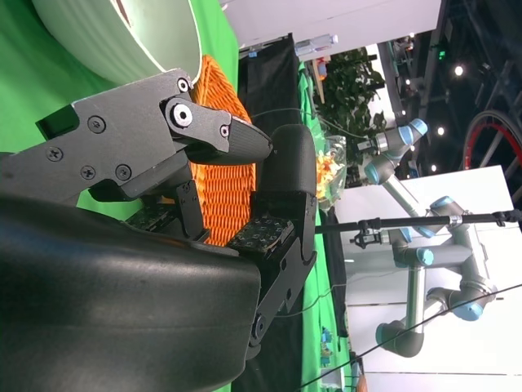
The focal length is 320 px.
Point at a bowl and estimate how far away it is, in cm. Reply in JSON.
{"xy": [129, 41], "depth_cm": 25.3}
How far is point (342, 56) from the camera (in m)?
4.53
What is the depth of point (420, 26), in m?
2.54
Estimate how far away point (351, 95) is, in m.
4.58
